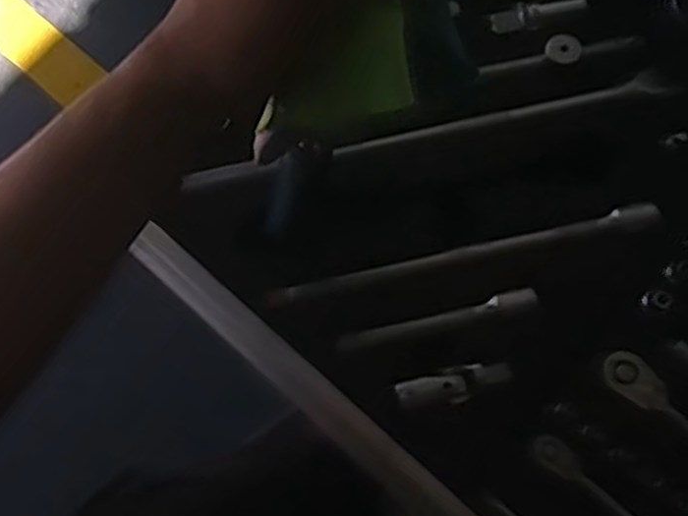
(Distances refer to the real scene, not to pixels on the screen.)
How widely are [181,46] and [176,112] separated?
33mm

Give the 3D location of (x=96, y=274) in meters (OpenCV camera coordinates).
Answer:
(-0.118, 0.008, 0.369)

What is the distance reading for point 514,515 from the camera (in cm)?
46.4

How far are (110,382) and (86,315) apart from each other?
0.043m

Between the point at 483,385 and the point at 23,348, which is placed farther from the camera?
the point at 483,385

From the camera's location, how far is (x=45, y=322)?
1.200ft

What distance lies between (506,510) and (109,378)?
0.243 m

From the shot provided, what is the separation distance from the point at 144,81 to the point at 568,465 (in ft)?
1.055

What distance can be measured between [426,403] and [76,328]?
0.699ft

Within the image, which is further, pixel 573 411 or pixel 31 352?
pixel 573 411

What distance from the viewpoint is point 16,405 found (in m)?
0.369

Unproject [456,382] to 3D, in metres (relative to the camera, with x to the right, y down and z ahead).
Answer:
(0.068, 0.075, 0.475)

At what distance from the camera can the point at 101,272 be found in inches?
14.55

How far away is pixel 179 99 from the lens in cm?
35.0

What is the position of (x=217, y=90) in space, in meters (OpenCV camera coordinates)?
(-0.058, -0.076, 0.356)

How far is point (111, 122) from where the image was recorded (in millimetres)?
342

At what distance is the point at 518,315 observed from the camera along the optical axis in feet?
1.562

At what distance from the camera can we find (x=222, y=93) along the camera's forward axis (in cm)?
35.7

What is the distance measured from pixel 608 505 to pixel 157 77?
344 millimetres

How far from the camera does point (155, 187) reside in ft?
1.202
